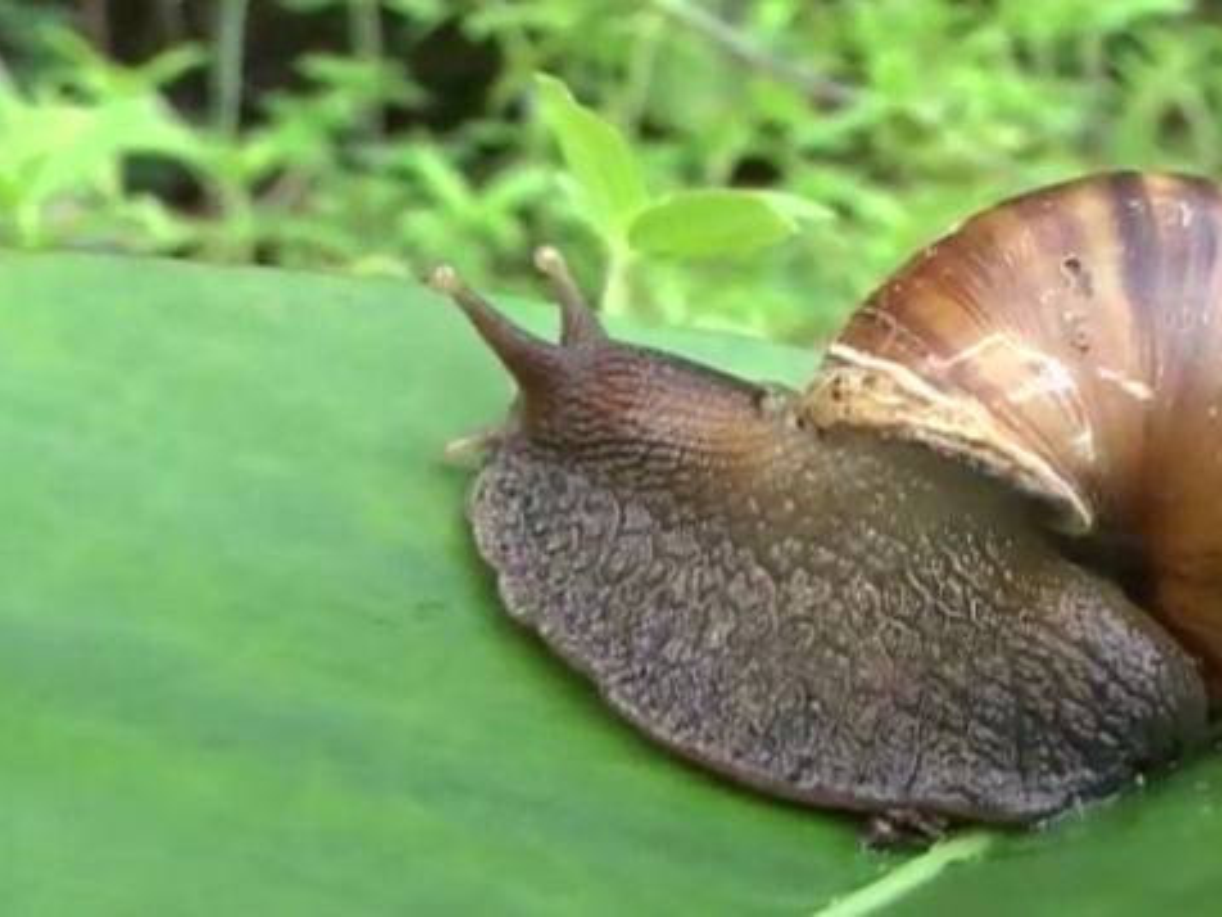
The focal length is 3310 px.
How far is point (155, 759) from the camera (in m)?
0.205
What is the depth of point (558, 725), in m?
0.228
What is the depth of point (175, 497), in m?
0.228
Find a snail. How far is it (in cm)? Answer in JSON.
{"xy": [987, 504], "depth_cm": 24.9}
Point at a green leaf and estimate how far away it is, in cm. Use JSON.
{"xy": [709, 224], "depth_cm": 27.9}
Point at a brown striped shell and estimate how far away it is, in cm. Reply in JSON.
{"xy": [1179, 409], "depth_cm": 24.2}
